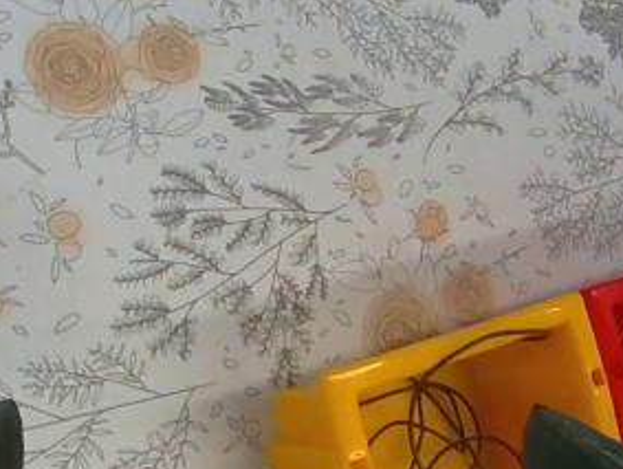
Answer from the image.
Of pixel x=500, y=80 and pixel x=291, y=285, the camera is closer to pixel x=291, y=285.
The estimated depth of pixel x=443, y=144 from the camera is 0.425 m.
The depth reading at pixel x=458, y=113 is 0.433 m.
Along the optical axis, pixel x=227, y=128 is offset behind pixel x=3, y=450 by 0.243 m.
